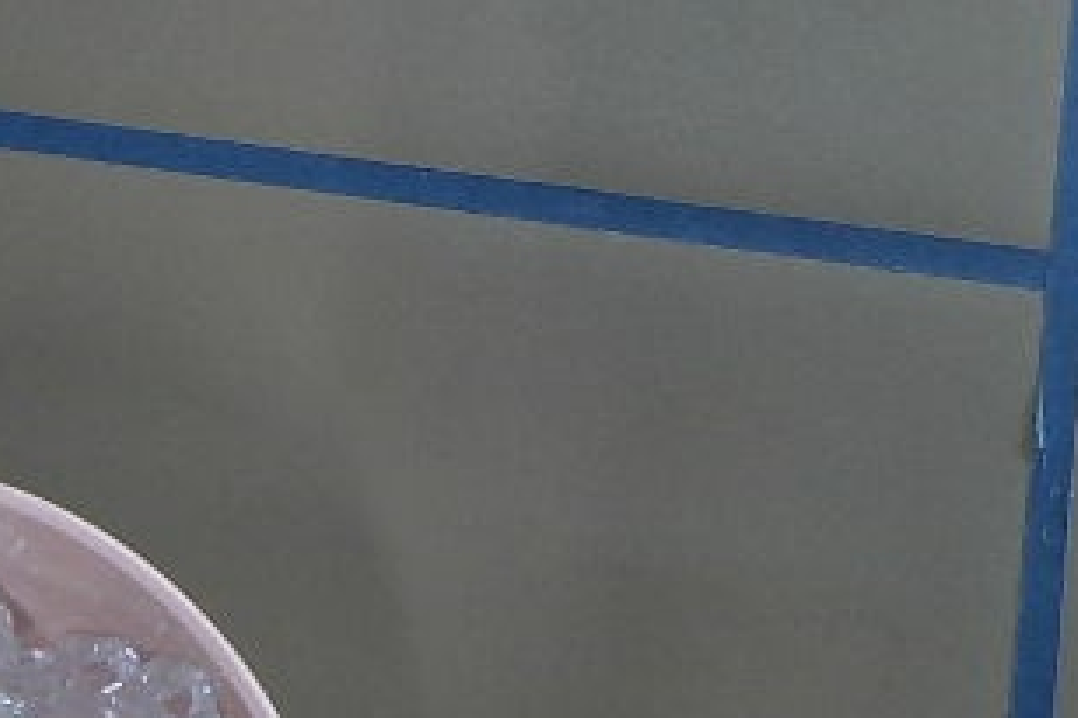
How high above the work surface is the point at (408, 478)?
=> 0.000 metres.
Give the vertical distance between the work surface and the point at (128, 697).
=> 0.037 metres.
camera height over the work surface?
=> 0.391 metres.
